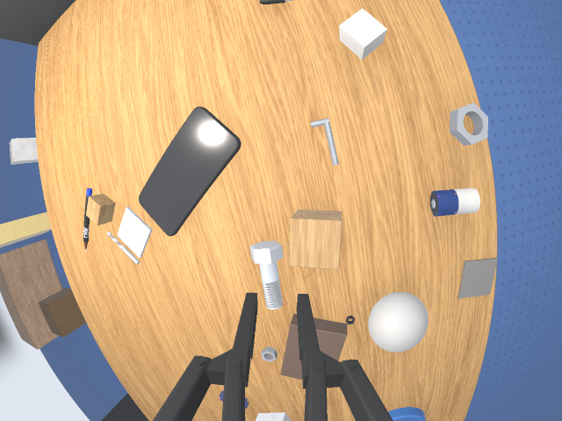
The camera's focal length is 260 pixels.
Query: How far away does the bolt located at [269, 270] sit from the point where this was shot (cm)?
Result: 26.7cm
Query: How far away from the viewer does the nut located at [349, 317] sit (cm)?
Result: 27.8cm
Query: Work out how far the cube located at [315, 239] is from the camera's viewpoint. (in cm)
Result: 22.7cm
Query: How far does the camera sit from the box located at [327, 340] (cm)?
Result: 27.0cm
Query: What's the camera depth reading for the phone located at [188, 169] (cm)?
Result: 28.5cm
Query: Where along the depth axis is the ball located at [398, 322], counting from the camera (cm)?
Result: 21.0cm
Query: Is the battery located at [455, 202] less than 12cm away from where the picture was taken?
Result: no
